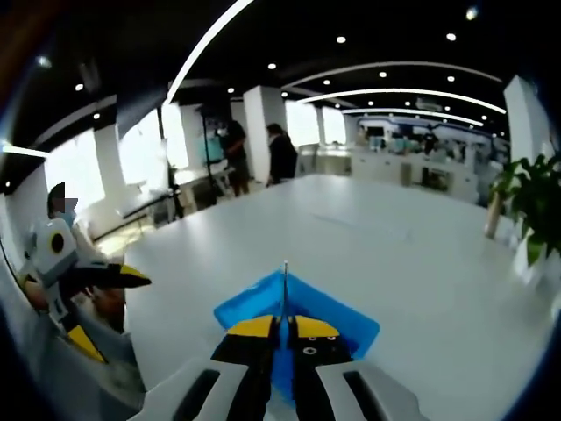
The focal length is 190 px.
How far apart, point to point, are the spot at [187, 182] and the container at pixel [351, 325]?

approx. 7 feet

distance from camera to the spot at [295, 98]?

approx. 14 feet

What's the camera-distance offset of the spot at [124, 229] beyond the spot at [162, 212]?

approx. 3 feet

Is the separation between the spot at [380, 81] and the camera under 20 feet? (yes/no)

yes

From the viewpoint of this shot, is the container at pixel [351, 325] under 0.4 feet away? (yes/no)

no

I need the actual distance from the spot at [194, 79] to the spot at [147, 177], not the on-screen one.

approx. 10 feet

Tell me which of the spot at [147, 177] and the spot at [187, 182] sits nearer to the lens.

the spot at [147, 177]

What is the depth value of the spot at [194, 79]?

approx. 8 feet

